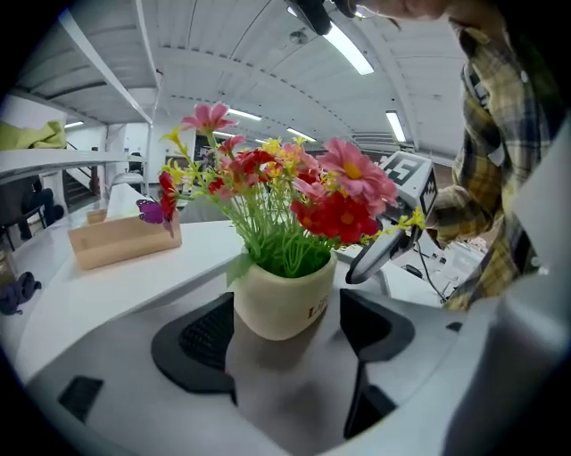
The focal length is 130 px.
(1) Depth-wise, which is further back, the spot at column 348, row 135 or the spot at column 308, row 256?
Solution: The spot at column 348, row 135.
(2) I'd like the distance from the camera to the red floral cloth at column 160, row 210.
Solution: The camera can't see the red floral cloth from here.
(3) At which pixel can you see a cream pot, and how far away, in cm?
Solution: column 281, row 304, 10.4 cm
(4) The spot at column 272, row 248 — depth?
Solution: 11.8 cm.
